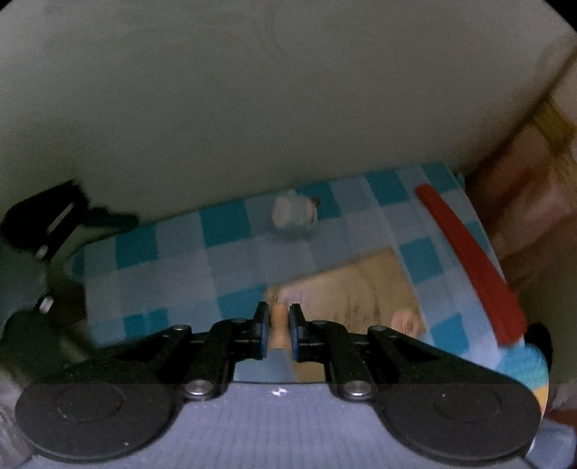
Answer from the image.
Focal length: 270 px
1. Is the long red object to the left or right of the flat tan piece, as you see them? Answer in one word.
Right
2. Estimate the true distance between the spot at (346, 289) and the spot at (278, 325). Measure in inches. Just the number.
4.1
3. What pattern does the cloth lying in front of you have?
It has a blue and white checked pattern.
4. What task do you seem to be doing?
Picking up or placing tabletop items
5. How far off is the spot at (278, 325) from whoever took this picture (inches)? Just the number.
5.3
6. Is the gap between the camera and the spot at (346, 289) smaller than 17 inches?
yes
